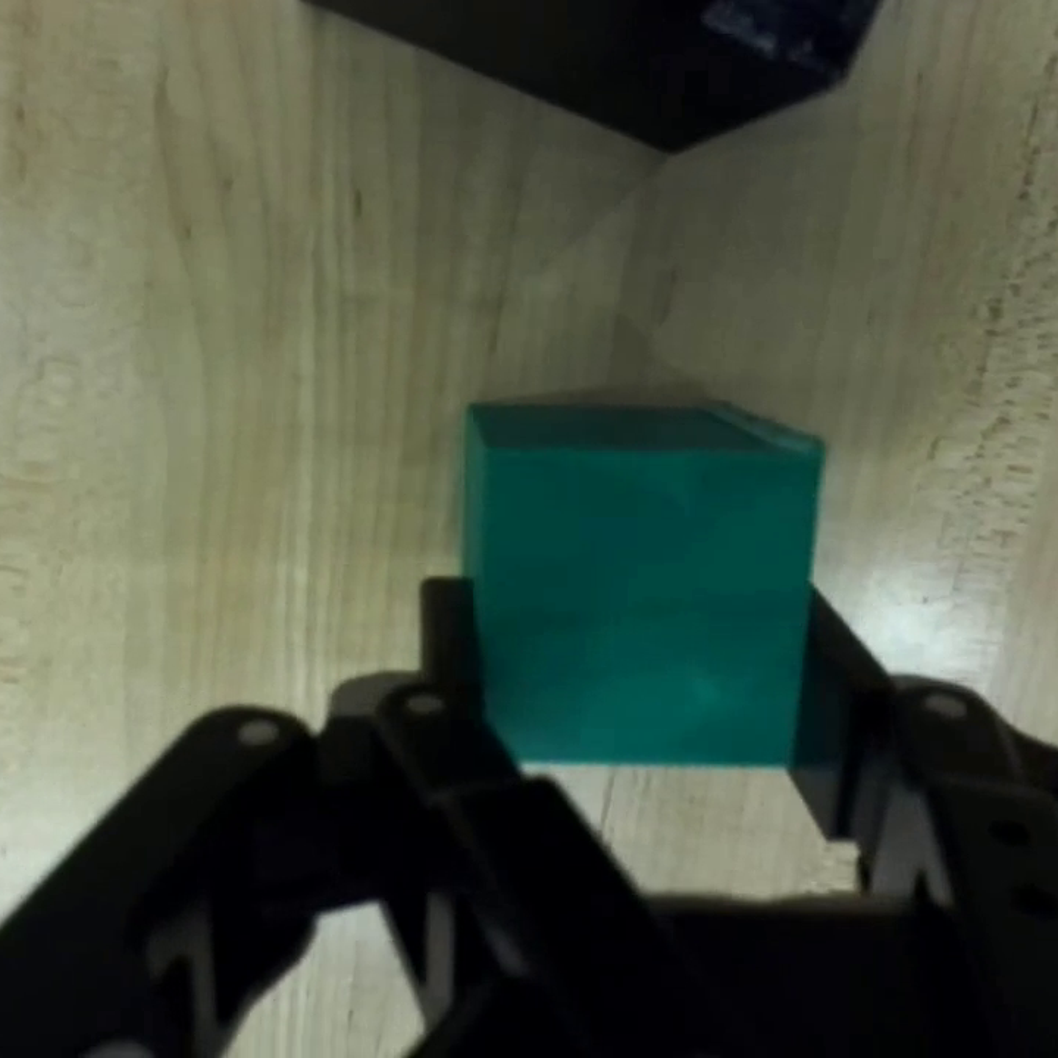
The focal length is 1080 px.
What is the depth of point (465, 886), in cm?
9.3
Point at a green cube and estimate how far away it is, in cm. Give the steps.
Position in the image: (639, 601)
Opposite edges: (470, 583), (811, 587)
Apparent size = √((811 − 470)² + (587 − 583)²) = 341 px
Actual size ≈ 4.5 cm
Depth = focal length × actual size / apparent size = 1080 × 4.5 / 341 = 14.3 cm
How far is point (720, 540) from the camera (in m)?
0.141
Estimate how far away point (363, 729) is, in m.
0.126
